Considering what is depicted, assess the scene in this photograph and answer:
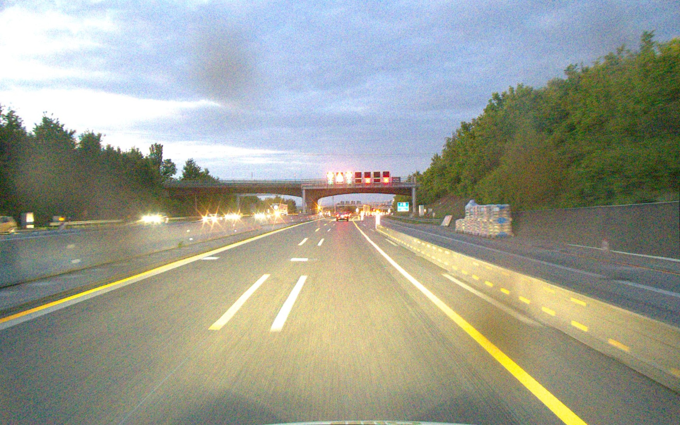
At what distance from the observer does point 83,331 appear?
283 inches

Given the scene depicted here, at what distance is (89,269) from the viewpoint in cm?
1394

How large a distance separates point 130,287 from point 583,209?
1931 centimetres

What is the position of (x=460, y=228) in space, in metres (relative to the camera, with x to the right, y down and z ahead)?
(8.27, 1.36, 41.13)

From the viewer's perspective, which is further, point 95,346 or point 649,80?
point 649,80

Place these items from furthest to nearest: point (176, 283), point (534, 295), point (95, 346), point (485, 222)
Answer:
1. point (485, 222)
2. point (176, 283)
3. point (534, 295)
4. point (95, 346)

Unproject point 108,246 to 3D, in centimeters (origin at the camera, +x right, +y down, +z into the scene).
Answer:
(-643, 96, 1554)

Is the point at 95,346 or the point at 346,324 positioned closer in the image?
the point at 95,346

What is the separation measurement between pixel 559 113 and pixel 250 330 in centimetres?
4790

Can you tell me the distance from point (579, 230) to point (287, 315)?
1903 centimetres

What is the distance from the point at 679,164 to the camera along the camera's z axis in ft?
67.7

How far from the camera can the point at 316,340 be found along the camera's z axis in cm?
679

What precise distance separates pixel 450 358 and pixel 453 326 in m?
1.64

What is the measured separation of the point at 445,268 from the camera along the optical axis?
15179 millimetres

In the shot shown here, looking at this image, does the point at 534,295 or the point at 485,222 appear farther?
the point at 485,222

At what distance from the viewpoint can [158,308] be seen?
887cm

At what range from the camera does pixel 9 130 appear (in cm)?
6659

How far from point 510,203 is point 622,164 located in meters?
16.0

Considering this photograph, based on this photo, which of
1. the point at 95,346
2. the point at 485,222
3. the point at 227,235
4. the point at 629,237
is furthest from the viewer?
the point at 485,222

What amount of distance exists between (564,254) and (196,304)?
15.0m

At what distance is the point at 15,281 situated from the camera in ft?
35.2

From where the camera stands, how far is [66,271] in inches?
503

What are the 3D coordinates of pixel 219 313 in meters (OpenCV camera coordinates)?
(-1.88, 1.49, 8.52)
